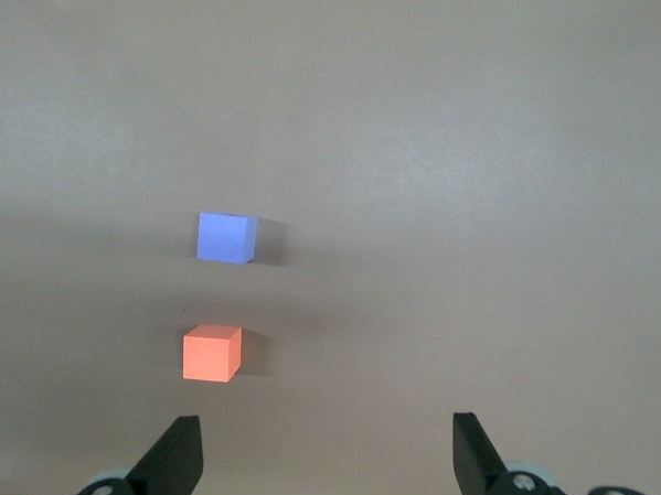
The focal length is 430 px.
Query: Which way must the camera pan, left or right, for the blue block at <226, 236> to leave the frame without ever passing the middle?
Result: Right.
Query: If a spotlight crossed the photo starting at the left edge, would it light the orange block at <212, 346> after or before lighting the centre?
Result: Before.
